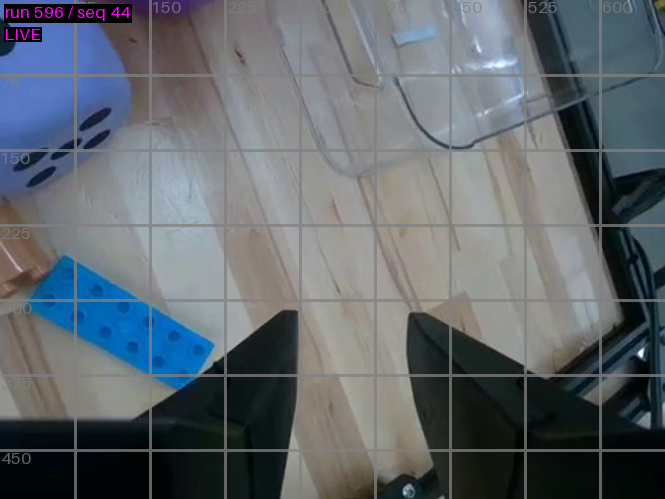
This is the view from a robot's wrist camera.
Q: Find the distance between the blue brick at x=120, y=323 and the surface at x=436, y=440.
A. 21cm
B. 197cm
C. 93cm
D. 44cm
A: A. 21cm
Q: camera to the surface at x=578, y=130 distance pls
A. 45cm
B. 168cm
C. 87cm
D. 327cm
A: A. 45cm
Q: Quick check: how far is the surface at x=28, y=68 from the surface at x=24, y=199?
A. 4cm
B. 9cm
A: B. 9cm
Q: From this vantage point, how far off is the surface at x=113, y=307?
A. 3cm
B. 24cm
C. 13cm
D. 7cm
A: B. 24cm
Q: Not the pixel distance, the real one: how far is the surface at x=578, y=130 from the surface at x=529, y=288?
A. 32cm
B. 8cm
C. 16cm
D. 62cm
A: C. 16cm
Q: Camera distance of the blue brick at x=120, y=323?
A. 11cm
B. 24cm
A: B. 24cm
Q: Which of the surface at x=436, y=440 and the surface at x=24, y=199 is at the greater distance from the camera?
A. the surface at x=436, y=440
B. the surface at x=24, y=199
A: B. the surface at x=24, y=199
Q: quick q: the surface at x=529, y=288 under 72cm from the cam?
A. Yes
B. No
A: A. Yes
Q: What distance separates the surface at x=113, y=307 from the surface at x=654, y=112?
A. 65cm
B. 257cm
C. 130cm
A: B. 257cm
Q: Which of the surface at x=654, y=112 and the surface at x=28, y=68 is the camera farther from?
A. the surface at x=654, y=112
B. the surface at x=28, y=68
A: A. the surface at x=654, y=112
